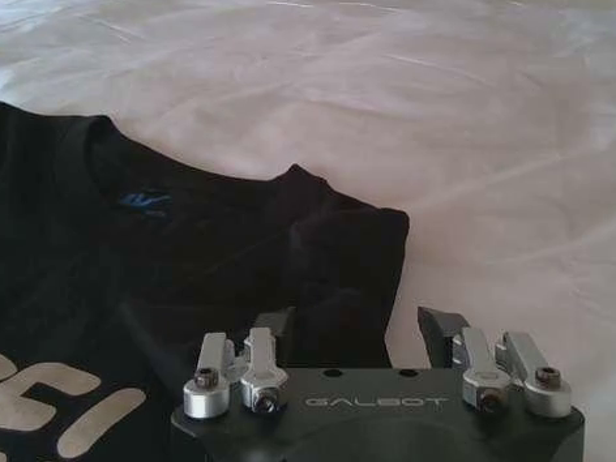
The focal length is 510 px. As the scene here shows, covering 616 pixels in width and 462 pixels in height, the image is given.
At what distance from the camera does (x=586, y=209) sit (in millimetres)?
357

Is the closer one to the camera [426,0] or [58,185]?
[58,185]

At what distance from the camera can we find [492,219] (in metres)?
0.341

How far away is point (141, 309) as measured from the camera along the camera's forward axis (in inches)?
9.71

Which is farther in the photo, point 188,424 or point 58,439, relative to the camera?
point 58,439

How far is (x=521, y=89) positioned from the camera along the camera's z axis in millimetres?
545

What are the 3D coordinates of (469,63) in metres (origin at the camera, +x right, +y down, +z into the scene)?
(0.193, -0.201, 0.594)

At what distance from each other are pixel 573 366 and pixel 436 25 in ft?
2.093

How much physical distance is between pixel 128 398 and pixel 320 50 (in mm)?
504

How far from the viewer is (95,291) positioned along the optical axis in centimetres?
26.9

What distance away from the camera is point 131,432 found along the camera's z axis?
0.195 meters

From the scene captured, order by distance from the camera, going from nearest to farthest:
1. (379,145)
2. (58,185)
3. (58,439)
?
(58,439)
(58,185)
(379,145)

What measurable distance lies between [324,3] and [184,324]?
2.530 ft

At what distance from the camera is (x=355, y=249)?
0.949 ft

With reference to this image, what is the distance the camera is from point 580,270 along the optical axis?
0.293m

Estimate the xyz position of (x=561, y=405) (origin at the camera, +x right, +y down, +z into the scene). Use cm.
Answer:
(6.0, 4.2, 12.0)

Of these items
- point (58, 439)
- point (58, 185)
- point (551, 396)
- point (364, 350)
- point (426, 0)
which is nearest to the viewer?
point (551, 396)

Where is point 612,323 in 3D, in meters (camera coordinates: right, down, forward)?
(0.159, 0.048, 0.259)

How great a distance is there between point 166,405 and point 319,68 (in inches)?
16.91

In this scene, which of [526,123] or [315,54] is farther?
[315,54]

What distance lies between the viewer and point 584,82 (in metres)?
0.588

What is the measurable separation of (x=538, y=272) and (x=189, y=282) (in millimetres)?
198

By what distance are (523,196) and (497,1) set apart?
38.11 inches
